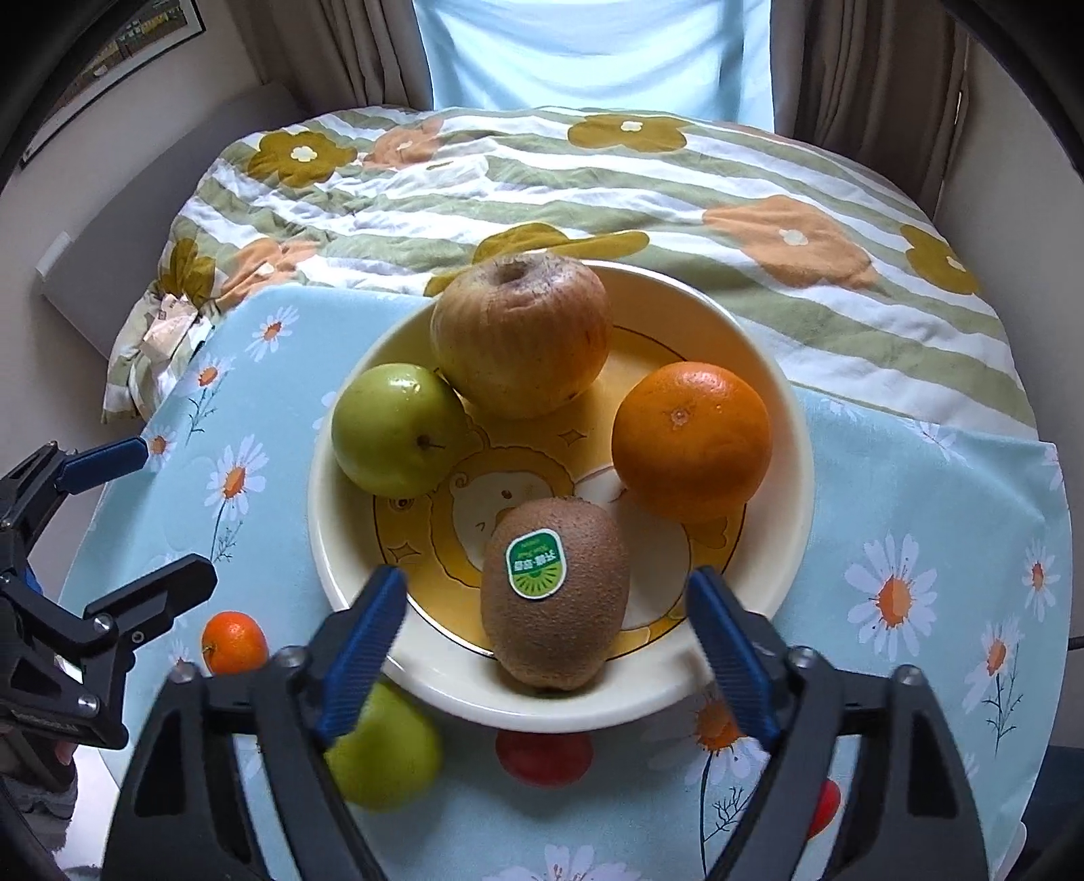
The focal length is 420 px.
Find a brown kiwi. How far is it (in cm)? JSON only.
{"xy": [555, 640], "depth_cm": 11.4}
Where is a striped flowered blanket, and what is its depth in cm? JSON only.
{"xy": [826, 261], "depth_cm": 45.0}
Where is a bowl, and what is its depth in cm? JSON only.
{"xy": [559, 454], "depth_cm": 17.7}
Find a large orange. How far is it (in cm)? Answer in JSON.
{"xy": [690, 448], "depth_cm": 12.4}
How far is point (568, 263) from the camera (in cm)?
14.6
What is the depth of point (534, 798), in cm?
12.2
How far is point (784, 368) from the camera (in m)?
0.402
